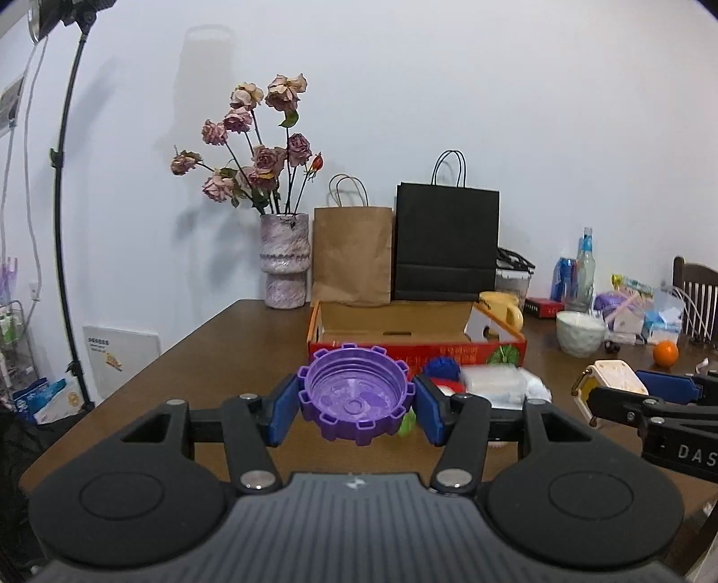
Against the purple lid, is the black bag at pixel 447,227 farther from or nearer to the camera? Choose farther or closer.
1) closer
2) farther
2)
If the robot picked up the purple lid and set it down at the red cardboard box at pixel 415,332, would the object move farther from the camera or closer to the camera?
1) closer
2) farther
2)
Is the purple lid a place that the brown bag at pixel 352,237 reaches by moving closer to the camera or farther from the camera?
1) closer
2) farther
1)
Hey, quick question: would the purple lid be narrow enough for the gripper if the fingers open to 0.02 m?
1) Yes
2) No
2)
